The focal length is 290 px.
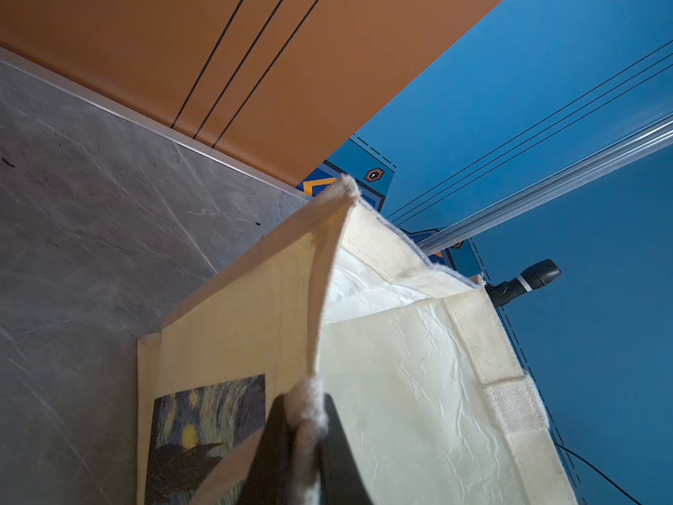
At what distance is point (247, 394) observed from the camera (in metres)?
0.127

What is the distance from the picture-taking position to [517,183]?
0.875 m

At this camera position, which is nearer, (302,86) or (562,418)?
(302,86)

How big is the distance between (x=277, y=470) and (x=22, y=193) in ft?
1.197

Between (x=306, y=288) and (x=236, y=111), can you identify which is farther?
(x=236, y=111)

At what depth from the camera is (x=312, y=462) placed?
7.5 centimetres

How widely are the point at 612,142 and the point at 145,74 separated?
105.2 cm

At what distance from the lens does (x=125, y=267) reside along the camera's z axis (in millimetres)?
298

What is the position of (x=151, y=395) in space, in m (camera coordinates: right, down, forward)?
(-0.177, 0.128, 0.258)

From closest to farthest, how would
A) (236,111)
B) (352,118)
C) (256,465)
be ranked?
1. (256,465)
2. (236,111)
3. (352,118)

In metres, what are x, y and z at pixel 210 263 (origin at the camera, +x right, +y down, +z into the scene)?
(-0.177, 0.014, 0.382)

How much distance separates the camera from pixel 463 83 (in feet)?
1.783

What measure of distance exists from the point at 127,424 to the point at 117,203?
22.5cm

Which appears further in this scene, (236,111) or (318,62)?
(236,111)

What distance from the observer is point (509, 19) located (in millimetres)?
467

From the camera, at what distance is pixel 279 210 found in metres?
0.535

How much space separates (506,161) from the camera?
2.548 ft

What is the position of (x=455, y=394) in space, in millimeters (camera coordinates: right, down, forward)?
(101, 115, 265)

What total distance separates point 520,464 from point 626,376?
2.490ft

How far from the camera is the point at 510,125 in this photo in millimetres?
661

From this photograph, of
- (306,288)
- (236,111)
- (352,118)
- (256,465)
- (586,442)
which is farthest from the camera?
(586,442)

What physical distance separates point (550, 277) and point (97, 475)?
810mm

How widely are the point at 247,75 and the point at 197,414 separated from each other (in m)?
0.426
